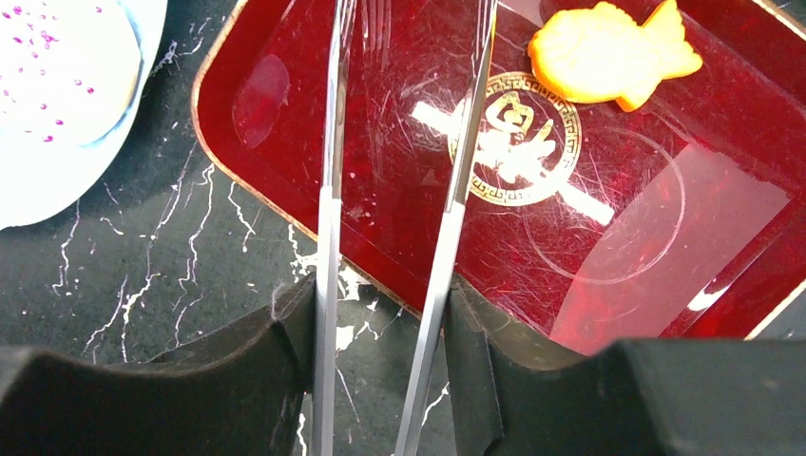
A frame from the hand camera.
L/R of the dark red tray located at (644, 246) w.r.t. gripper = right
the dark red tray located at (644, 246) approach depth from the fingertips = 2.5 cm
